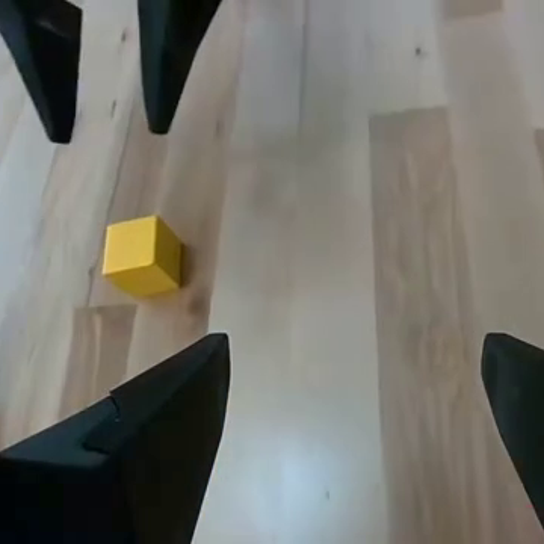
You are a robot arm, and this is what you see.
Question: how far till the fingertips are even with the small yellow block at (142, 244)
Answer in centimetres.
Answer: 14.5 cm

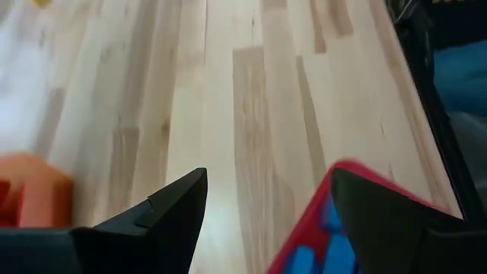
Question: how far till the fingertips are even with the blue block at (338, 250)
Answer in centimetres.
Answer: 7.7 cm

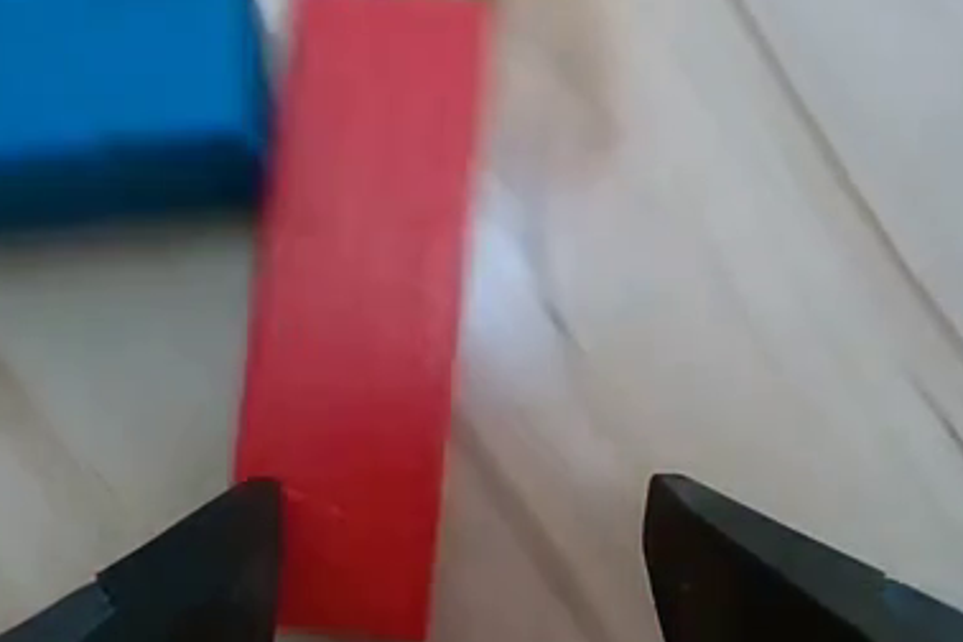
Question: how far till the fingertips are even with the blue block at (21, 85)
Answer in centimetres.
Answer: 1.4 cm

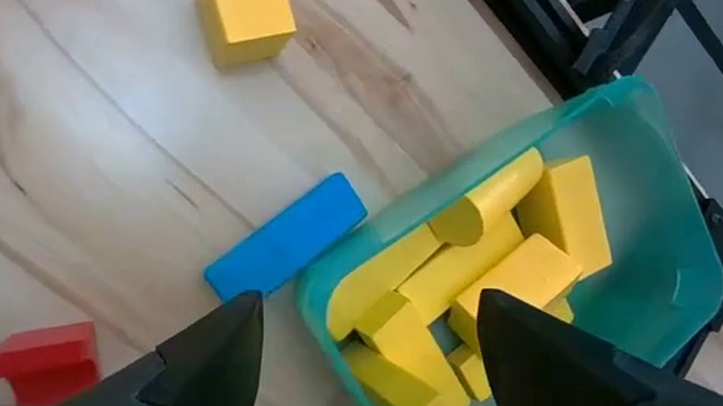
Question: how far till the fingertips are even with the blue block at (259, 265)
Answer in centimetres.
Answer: 8.9 cm

